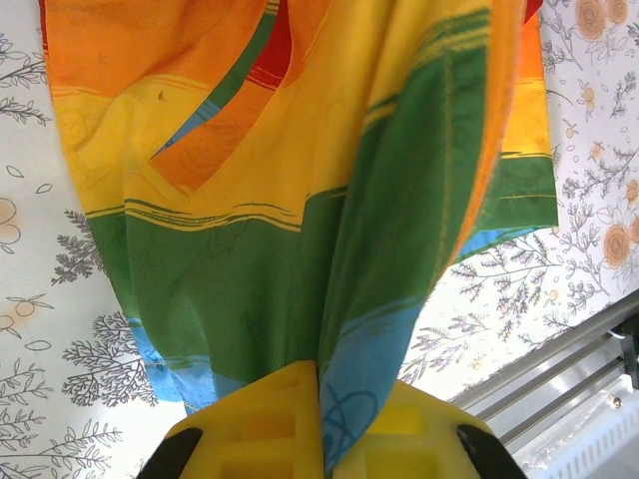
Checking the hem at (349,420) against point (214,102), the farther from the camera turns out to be point (214,102).
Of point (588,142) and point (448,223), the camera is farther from point (588,142).
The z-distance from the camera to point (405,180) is 2.6 inches.
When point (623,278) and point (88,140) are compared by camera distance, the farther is point (623,278).
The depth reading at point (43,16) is 6.4 inches.
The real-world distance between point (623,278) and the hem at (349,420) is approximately 16.1 inches.
